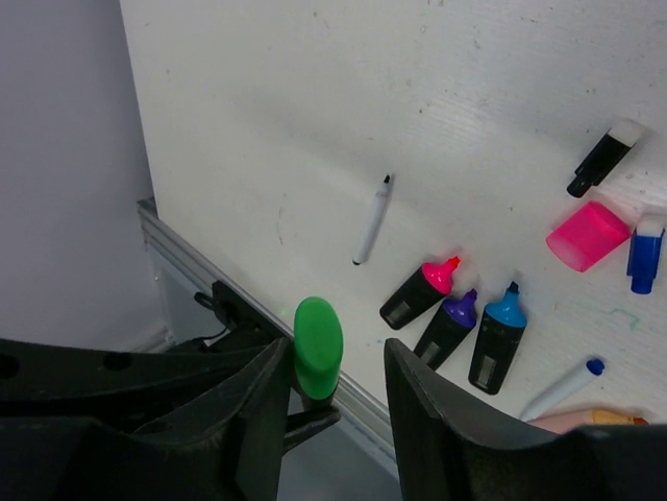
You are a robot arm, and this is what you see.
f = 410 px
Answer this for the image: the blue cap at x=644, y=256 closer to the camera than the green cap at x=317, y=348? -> No
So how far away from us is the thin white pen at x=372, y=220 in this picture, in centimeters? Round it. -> 32 cm
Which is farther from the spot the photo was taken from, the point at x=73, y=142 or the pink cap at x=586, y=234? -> The point at x=73, y=142
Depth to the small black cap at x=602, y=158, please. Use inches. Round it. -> 7 in
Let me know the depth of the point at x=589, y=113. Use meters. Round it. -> 0.20 m
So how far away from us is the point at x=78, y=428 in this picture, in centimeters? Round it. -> 4 cm
